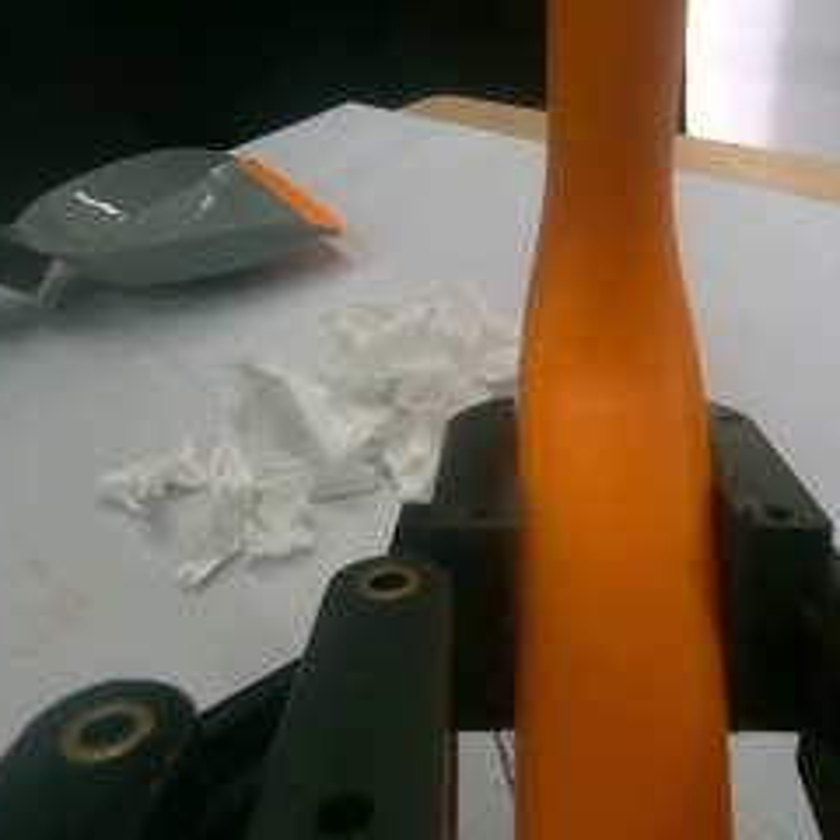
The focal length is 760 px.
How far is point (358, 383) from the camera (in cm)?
28.4
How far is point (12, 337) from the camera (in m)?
0.410
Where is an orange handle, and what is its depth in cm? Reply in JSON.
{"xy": [624, 743], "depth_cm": 7.2}
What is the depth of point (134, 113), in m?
0.766
